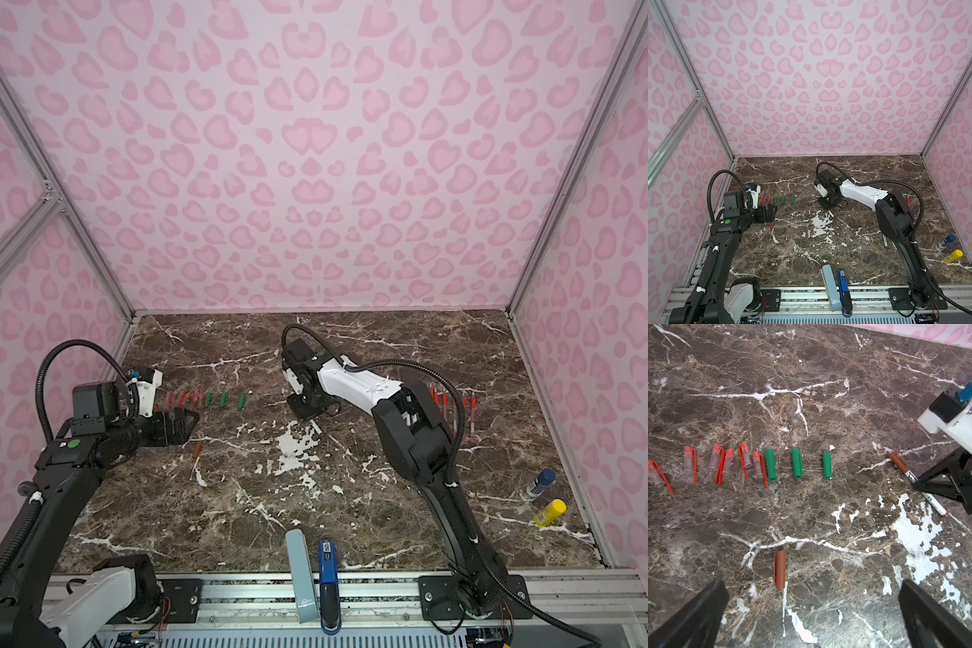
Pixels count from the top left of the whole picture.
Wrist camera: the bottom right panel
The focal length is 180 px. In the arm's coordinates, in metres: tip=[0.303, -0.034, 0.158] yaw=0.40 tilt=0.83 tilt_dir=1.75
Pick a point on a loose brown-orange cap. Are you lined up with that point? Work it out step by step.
Loose brown-orange cap: at (779, 569)
Spot straight below the gripper: (781, 569)
Error right in the image: about -0.002 m
Error up in the image: about 0.000 m
Image right, in the arm's axes = (cos(yaw), sin(yaw)) = (cos(0.40), sin(0.40)) = (0.921, 0.389)
Image up, in the arm's axes = (-sin(yaw), cos(yaw)) = (-0.389, 0.921)
Move = error right * image right + error up * image up = -0.002 * (0.921, 0.389) + 0.000 * (-0.389, 0.921) = (-0.002, -0.001) m
New position = tip + move = (0.303, -0.034) + (-0.002, -0.001) = (0.301, -0.035) m
Distance to move = sqrt((-0.002)^2 + (-0.001)^2) = 0.002 m
Lined up (within 0.02 m)? 0.002 < 0.02, so yes
